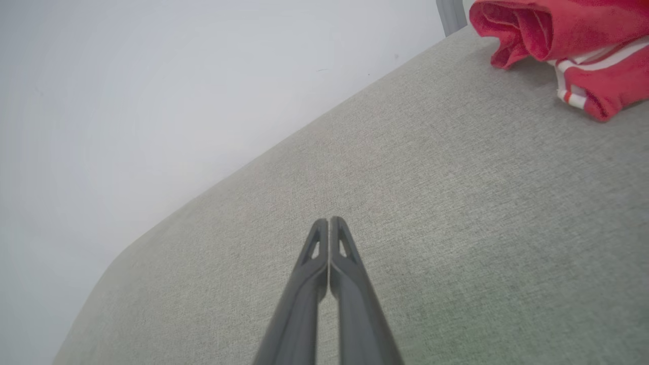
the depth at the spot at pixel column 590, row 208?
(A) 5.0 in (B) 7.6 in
(A)
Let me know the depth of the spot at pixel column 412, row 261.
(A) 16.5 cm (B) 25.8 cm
(A)
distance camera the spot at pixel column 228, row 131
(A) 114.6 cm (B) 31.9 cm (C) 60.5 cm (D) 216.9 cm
(C)
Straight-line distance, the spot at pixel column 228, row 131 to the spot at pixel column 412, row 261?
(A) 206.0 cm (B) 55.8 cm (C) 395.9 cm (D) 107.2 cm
(B)
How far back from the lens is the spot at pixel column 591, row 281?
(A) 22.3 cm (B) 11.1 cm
(B)
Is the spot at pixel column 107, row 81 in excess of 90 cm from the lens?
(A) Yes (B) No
(B)
